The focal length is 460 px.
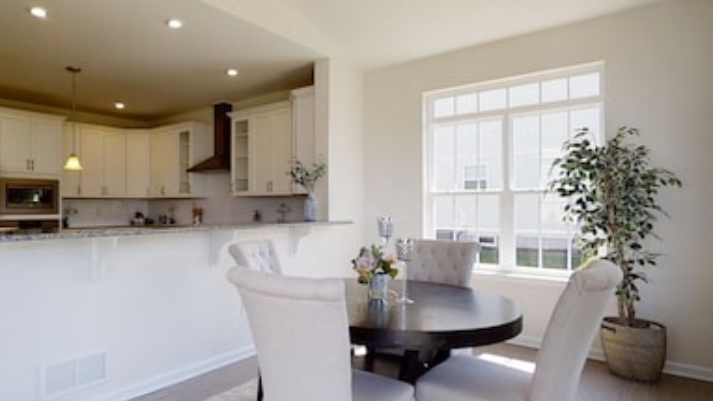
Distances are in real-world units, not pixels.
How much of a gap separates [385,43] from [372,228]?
6.24ft

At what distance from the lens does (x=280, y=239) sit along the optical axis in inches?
157

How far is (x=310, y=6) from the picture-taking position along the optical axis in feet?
12.6

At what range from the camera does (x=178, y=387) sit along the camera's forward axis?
2.98 meters

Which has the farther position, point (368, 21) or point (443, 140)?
point (443, 140)

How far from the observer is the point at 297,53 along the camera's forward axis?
4.23m

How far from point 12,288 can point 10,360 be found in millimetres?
391

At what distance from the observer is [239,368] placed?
3396 millimetres

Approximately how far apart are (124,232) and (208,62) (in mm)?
2348

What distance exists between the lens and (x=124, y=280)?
275 centimetres

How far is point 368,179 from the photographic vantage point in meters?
5.09

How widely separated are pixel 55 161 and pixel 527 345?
5.78 metres

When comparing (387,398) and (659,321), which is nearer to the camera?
(387,398)

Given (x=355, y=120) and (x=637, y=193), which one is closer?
(x=637, y=193)

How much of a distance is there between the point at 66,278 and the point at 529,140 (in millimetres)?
3926

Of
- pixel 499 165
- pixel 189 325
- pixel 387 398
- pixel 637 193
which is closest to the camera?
pixel 387 398

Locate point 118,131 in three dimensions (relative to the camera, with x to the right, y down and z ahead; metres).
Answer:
(-3.55, -1.03, 6.24)

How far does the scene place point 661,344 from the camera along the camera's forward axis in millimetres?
3583

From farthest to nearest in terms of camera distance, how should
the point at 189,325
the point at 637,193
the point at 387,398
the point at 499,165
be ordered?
the point at 499,165
the point at 637,193
the point at 189,325
the point at 387,398

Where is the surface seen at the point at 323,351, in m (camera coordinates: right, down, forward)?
(-0.13, 0.51, 1.56)

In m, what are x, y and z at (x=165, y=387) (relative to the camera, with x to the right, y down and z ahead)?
(-1.33, 1.29, 2.95)

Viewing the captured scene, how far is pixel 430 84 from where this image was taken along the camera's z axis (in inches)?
191

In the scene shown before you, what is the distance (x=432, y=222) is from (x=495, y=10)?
2045 mm
